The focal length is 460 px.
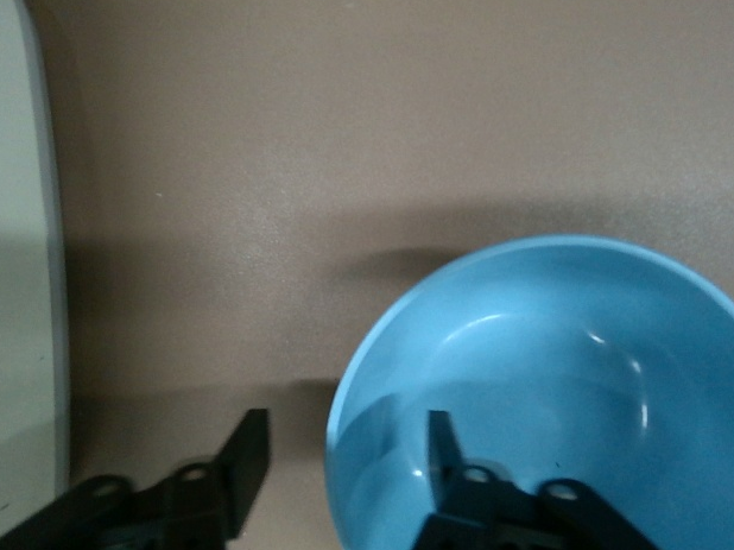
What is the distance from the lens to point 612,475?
163mm

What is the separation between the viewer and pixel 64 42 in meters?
0.178

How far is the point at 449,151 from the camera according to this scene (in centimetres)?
17.6

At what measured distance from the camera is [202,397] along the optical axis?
0.187m

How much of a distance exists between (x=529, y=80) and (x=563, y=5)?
3.0 cm

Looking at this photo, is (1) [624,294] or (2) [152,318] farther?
(2) [152,318]

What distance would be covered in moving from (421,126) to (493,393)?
0.105 metres

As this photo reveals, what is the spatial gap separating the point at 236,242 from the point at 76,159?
0.071 m

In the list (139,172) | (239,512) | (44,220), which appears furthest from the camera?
(139,172)

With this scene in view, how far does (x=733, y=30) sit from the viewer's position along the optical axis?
169 mm

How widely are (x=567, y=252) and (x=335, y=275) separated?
0.280ft

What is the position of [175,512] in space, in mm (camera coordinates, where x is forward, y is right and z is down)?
(101, -42, 52)

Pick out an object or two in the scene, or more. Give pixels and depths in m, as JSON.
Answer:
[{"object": "blue bowl", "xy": [549, 380], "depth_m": 0.168}]

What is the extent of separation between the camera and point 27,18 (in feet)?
0.524

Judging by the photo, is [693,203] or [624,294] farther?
[693,203]

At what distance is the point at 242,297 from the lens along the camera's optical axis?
0.183 metres

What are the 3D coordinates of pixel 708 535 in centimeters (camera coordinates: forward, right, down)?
(14.1, 10.7, 8.1)

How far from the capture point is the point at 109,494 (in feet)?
0.355
